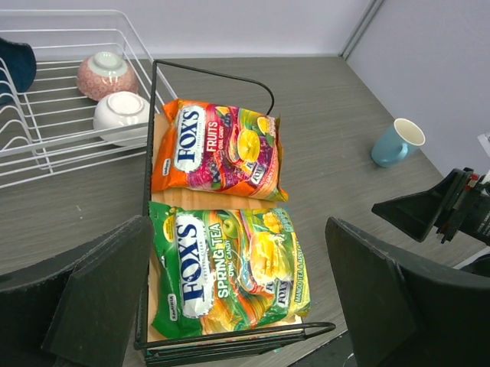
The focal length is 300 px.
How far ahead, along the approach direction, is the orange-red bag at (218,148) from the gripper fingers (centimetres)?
17.5 centimetres.
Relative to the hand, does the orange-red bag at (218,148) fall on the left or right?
Left.
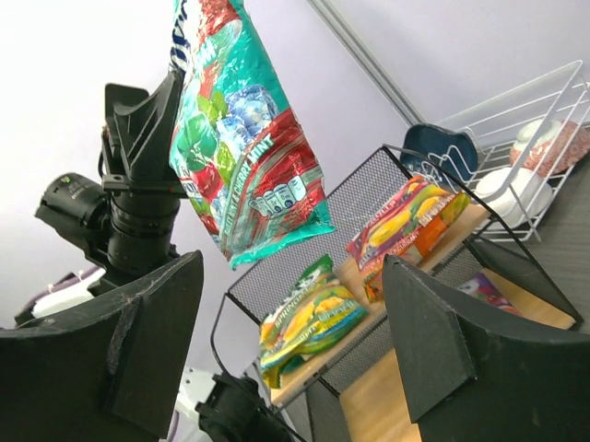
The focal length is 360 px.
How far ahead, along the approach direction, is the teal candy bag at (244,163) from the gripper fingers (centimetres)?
5.2 centimetres.
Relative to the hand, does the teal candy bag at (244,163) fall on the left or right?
Left.
